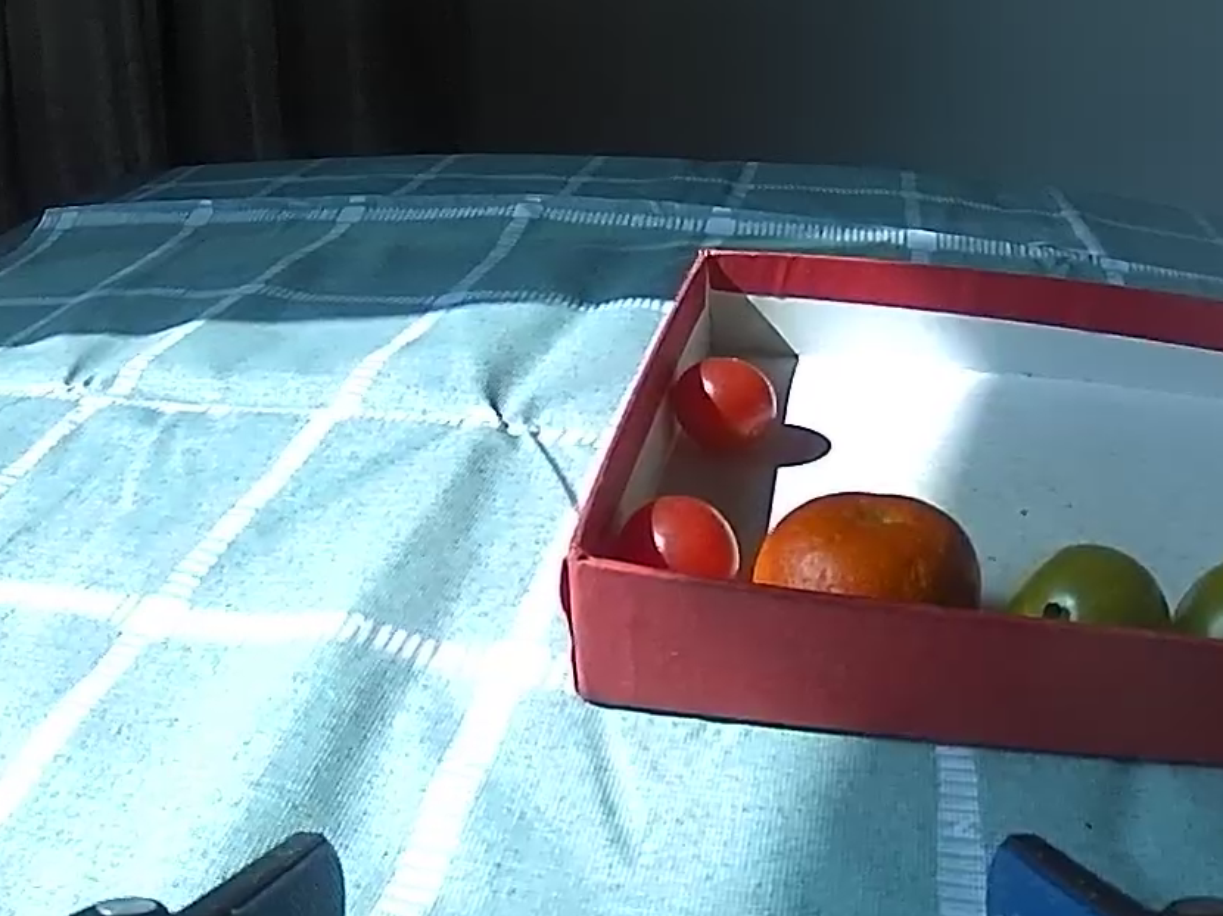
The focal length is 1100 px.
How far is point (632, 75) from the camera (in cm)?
119.2
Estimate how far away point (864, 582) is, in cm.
20.1
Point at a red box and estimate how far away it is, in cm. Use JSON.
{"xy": [1192, 433], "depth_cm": 32.0}
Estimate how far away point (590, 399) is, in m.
0.334
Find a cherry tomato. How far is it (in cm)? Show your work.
Position in the image: (725, 401)
Edges: (689, 368), (759, 438)
Apparent span = sqrt((759 - 689)**2 + (438 - 368)**2) = 99 px
True span ~ 2.6 cm
Depth = focal length * true span / apparent span = 1100 * 2.6 / 99 = 28.9 cm
